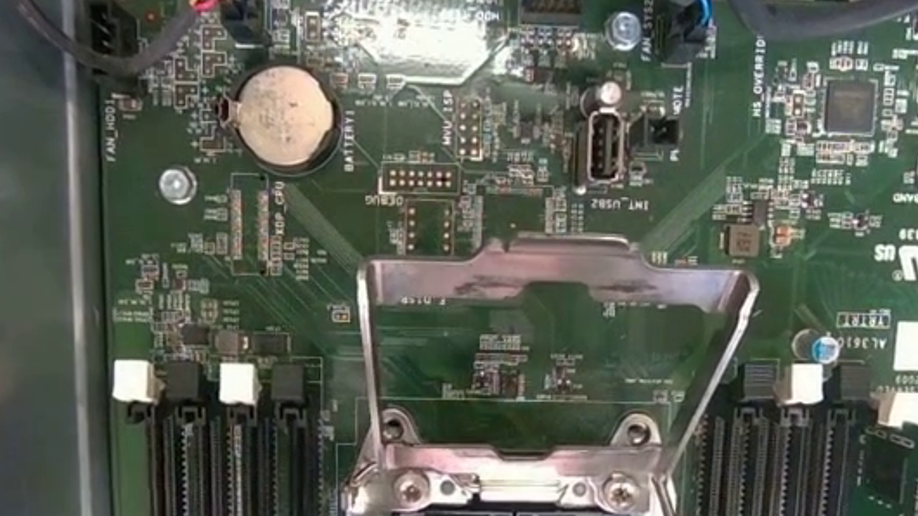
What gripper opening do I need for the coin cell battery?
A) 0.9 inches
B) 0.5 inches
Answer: A) 0.9 inches
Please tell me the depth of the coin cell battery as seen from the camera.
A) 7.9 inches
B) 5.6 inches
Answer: B) 5.6 inches
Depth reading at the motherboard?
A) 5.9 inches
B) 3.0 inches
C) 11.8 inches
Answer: A) 5.9 inches
